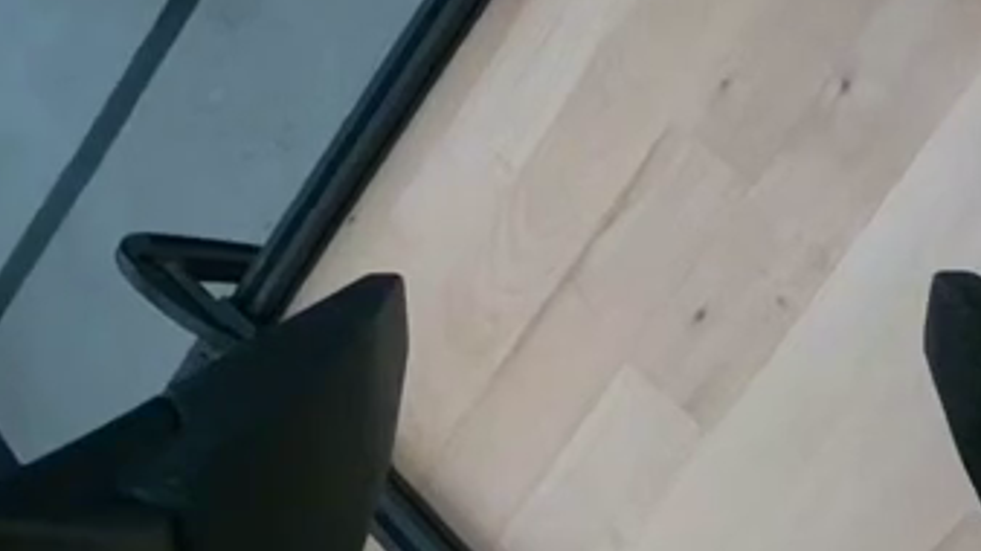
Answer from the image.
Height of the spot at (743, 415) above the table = 0.00 metres
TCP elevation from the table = 0.28 metres
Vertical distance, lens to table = 0.39 metres
